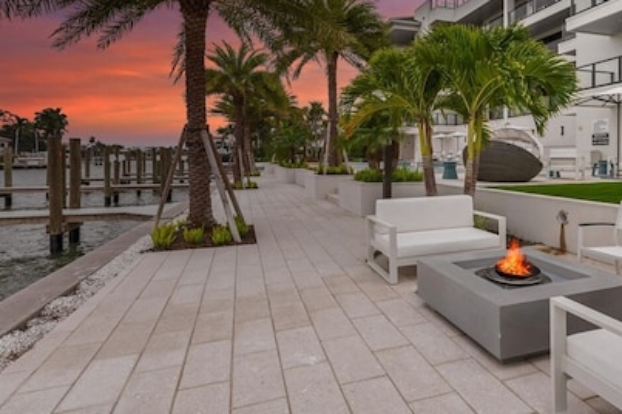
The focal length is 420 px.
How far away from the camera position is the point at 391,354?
3.34 meters

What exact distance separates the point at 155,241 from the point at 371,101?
14.6 ft

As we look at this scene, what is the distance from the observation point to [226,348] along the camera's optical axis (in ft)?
12.2

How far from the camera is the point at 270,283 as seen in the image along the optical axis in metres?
5.43

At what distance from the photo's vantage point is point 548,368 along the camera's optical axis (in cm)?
292

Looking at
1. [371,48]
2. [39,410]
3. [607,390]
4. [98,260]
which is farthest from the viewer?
[371,48]

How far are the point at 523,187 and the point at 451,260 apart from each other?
250 inches

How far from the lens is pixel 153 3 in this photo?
331 inches

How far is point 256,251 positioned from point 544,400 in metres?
5.25

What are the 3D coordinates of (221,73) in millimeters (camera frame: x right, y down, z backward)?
(-4401, -6910, -21779)

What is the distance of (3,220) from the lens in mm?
11073

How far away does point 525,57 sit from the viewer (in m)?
5.80

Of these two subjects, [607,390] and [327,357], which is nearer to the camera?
[607,390]

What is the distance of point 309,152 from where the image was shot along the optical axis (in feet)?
126

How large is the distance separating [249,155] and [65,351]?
875 inches

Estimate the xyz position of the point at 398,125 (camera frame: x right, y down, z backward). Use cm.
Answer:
(186, -170, -839)

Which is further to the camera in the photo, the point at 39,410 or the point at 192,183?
the point at 192,183

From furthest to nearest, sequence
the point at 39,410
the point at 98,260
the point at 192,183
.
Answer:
the point at 192,183, the point at 98,260, the point at 39,410

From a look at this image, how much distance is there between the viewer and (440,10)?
31.3 m

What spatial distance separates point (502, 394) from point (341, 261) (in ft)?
11.9

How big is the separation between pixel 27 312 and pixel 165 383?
2.30 meters

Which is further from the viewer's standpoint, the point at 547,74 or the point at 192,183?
the point at 192,183

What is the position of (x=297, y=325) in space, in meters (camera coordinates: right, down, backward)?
(-0.09, 1.07, -4.08)
